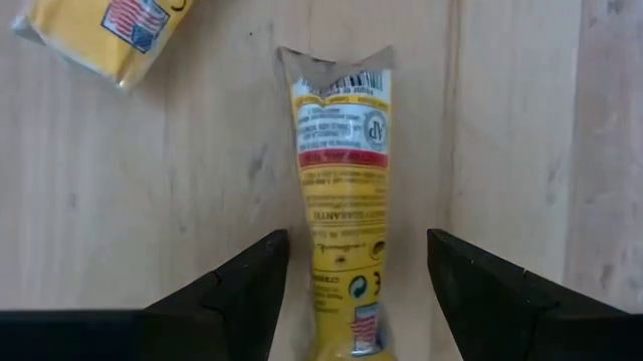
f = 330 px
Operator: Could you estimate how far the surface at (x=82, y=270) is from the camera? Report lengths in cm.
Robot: 10.8 cm.
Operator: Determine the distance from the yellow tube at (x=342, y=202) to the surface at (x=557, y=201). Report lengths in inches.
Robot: 3.3 in.
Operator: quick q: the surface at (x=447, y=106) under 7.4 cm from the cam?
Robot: No.
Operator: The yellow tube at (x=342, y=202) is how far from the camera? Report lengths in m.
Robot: 0.093 m.
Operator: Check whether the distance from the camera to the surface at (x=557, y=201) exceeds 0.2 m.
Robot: No.
